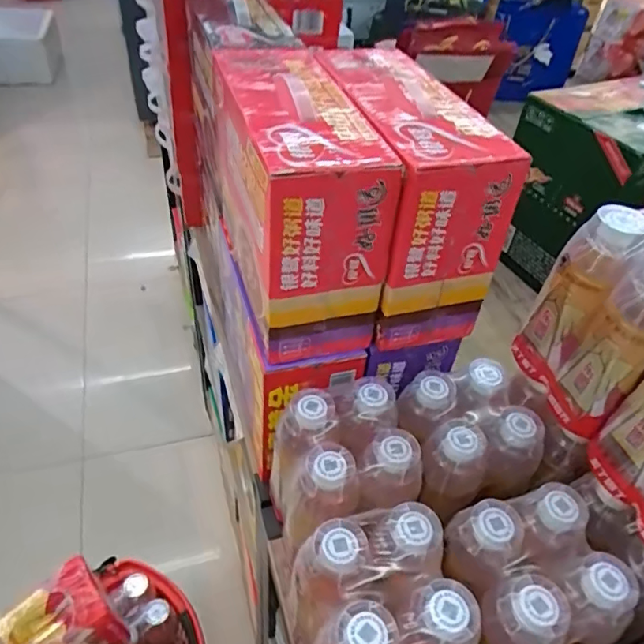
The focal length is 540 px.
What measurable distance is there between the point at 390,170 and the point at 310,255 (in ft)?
0.308

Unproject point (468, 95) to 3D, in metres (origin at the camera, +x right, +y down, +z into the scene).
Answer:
(0.351, -0.543, 1.291)

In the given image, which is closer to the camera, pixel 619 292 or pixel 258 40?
pixel 619 292

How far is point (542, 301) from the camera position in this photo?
0.531 m

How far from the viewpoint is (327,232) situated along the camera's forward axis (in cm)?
44.2

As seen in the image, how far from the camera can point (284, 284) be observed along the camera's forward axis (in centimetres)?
46.5

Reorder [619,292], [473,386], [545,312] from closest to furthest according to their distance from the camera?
1. [619,292]
2. [545,312]
3. [473,386]

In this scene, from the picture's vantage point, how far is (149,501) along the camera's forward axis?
182.3cm

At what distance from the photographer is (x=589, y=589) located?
0.424 meters

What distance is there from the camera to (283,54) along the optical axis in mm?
578

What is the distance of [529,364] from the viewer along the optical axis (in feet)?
1.870

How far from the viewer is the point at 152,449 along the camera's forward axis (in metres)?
1.819

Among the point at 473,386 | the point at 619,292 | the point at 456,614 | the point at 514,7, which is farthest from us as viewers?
the point at 514,7

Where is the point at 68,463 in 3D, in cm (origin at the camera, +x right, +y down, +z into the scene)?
(-85.6, 47.8, 181.8)

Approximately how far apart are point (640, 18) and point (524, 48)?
46.4 centimetres

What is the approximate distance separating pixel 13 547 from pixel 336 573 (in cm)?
176.2

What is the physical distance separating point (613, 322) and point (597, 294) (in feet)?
0.148

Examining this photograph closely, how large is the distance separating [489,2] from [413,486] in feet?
5.076

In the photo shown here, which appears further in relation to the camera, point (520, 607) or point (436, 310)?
point (436, 310)

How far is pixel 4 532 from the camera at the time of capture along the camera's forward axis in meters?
1.761

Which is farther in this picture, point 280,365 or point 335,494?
point 280,365

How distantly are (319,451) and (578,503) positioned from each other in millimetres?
232

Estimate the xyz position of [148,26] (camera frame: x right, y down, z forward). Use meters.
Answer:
(-0.464, -0.792, 1.445)
